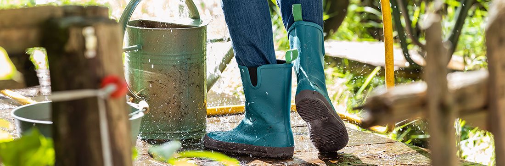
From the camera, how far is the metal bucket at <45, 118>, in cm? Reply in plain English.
From where the picture was taken, the metal bucket at <45, 118> is about 196.2 centimeters away.

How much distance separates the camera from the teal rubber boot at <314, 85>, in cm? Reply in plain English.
From the viewpoint of this photo, the teal rubber boot at <314, 85> is 228.5 centimeters away.

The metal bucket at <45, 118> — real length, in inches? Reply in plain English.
Measured end to end, the metal bucket at <45, 118> is approximately 12.6 inches.

